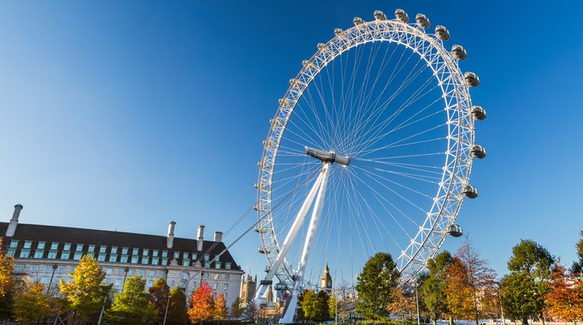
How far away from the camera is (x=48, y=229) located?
79.3 metres

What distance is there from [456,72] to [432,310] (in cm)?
4194

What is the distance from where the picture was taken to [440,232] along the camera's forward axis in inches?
1564

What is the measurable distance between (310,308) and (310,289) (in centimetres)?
482

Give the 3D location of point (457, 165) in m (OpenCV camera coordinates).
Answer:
(17.39, 0.34, 38.34)

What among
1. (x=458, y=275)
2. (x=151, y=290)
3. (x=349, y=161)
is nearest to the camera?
(x=458, y=275)

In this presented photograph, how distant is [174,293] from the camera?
59.9 metres

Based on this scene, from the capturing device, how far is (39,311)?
42.3 metres

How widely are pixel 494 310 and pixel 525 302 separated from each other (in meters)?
11.1

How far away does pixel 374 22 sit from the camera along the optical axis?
147ft

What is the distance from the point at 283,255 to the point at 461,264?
21.5 metres

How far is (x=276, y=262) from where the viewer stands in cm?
4841

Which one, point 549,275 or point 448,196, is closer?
point 448,196

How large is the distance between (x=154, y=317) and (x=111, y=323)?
17.4 ft

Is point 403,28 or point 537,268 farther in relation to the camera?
point 537,268

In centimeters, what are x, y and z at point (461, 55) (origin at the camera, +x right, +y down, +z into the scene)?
(1783, -1125, 3868)

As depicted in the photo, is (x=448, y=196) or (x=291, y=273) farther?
(x=291, y=273)

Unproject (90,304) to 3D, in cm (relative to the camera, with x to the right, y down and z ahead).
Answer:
(-2096, 1481, 3896)

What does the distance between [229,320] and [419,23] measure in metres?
57.0

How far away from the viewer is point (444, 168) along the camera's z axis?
128 ft

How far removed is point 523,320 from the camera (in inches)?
1971

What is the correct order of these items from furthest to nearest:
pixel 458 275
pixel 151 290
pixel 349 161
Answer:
pixel 151 290
pixel 349 161
pixel 458 275

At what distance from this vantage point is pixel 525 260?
54.2 meters
